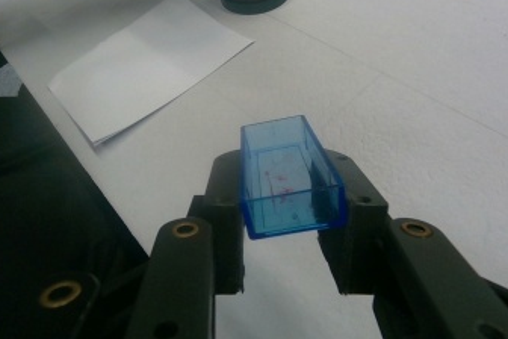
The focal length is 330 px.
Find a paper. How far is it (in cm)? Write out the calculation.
Pixel: (142, 67)
Edge pixels: (71, 115), (213, 20)
Apparent size = sqrt((213 - 71)^2 + (115 - 20)^2) = 171 px
True size: about 14.7 cm
Distance = focal length * true size / apparent size = 330 * 14.7 / 171 = 28.4 cm
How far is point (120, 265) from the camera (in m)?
0.228
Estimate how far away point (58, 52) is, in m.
0.308
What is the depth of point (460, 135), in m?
0.203
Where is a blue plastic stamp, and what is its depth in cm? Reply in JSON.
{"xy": [292, 200], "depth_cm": 7.8}
